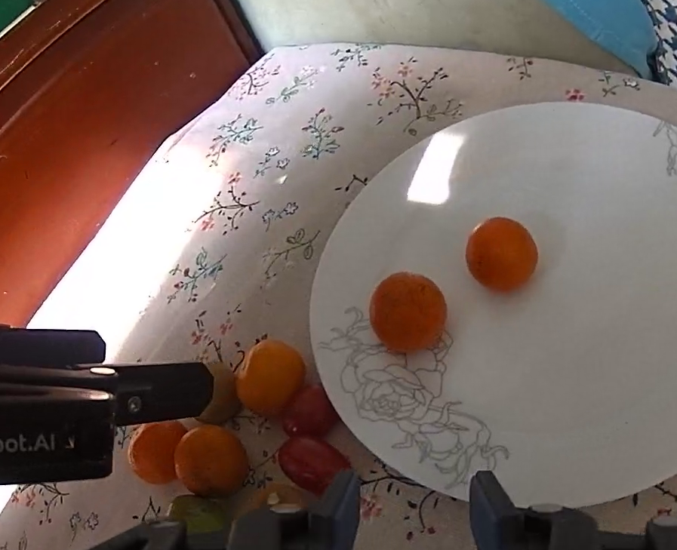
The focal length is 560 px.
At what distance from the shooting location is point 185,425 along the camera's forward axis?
0.251 metres

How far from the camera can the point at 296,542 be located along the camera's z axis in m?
0.089

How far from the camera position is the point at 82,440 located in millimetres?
114

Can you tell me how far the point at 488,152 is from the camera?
0.904 ft

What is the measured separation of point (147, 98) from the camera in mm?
419

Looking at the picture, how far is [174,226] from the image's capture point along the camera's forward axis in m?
0.369

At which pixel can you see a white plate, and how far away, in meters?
[643, 296], 0.201 meters

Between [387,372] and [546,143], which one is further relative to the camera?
[546,143]

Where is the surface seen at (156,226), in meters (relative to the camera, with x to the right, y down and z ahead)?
(-0.127, -0.036, 0.379)

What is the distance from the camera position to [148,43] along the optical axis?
0.401m

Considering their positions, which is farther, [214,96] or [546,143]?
[214,96]

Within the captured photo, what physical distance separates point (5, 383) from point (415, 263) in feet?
0.606

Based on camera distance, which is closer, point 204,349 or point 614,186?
point 614,186

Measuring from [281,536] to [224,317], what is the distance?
0.217m

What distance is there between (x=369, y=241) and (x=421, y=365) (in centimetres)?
7.2

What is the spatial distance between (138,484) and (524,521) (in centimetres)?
21.8

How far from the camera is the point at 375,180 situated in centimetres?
28.8

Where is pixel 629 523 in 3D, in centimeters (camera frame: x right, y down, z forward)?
(9.8, 8.3, 15.8)
